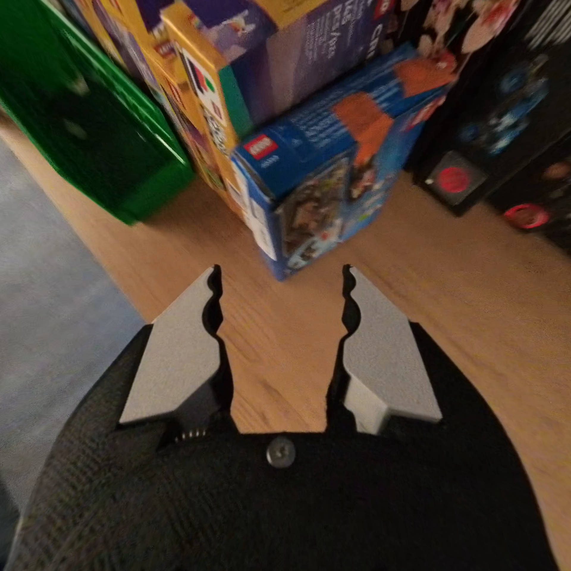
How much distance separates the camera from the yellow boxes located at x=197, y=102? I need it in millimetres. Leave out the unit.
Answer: 157
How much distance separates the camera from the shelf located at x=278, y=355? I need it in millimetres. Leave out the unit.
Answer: 261
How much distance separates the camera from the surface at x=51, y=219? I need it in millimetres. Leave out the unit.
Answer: 1066
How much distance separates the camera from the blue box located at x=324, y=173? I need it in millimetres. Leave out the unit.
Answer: 147
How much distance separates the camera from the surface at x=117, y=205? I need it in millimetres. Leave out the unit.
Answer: 249
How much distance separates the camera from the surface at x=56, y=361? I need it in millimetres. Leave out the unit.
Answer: 918
